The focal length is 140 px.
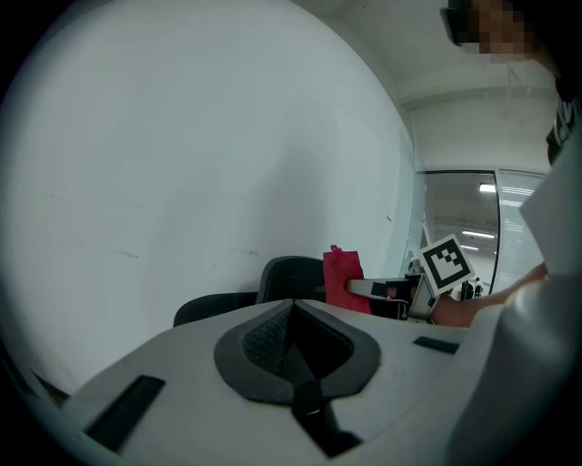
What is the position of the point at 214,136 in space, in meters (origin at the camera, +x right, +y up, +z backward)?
(-0.176, 0.220, -0.250)

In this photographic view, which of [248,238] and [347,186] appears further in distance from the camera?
[347,186]

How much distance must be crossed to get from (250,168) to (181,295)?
0.34m

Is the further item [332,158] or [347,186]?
[347,186]

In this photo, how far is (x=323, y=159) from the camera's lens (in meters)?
0.42

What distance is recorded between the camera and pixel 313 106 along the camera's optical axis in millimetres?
373

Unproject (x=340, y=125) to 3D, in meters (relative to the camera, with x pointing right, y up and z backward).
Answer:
(0.196, 0.432, -0.452)

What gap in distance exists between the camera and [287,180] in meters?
0.36

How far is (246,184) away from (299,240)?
0.705 feet

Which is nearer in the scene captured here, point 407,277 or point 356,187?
point 407,277

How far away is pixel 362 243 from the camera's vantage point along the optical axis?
1.973 ft

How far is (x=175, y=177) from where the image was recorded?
0.734ft

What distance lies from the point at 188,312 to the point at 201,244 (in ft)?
0.47

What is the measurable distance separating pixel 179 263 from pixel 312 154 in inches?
18.35

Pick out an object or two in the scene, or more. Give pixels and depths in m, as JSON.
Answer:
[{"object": "red cloth", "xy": [342, 278], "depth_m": 0.239}]

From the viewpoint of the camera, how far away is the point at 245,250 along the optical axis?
325 millimetres

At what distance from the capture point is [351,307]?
0.728 feet

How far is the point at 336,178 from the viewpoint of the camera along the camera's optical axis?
465 mm
